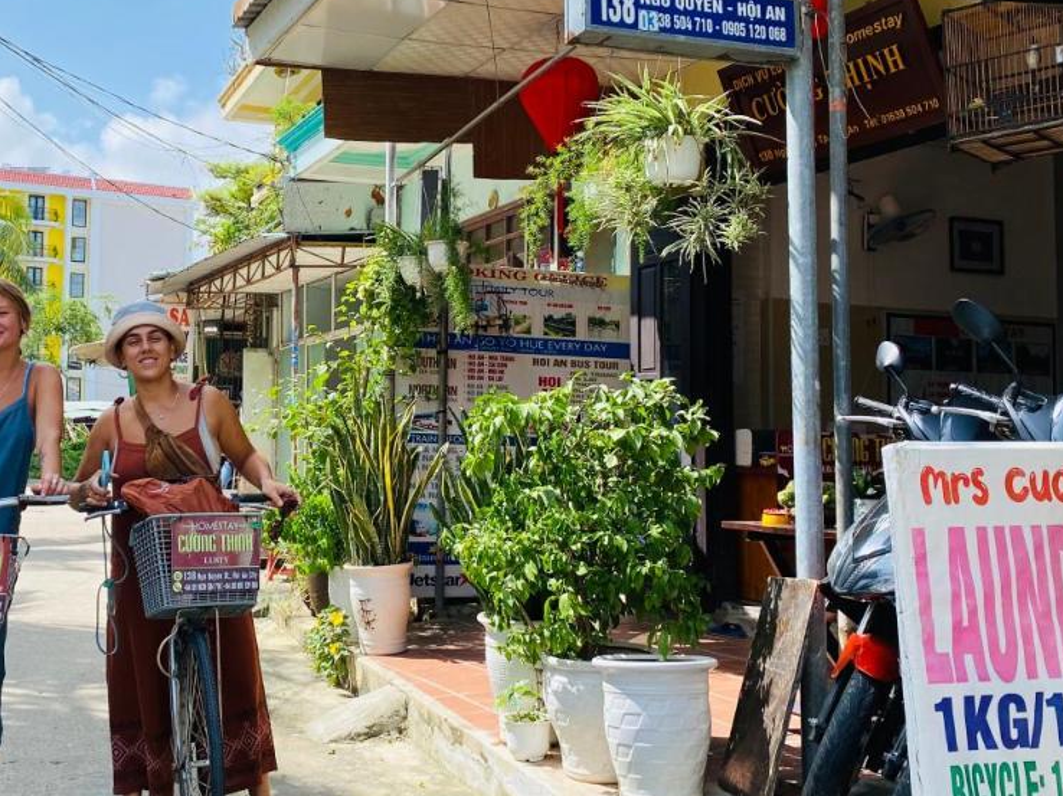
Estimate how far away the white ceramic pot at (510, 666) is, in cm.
507.8
